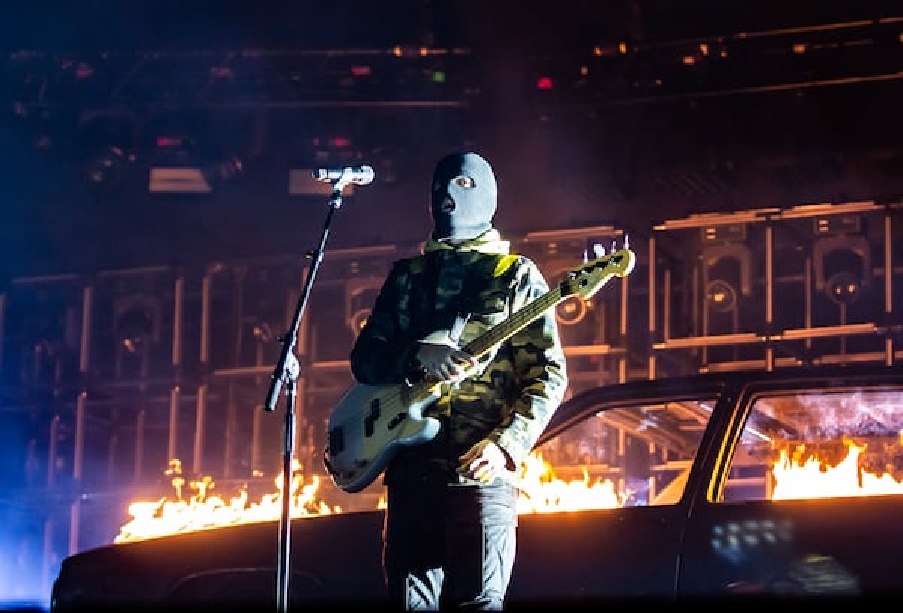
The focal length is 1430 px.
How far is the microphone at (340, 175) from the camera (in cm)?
518.4
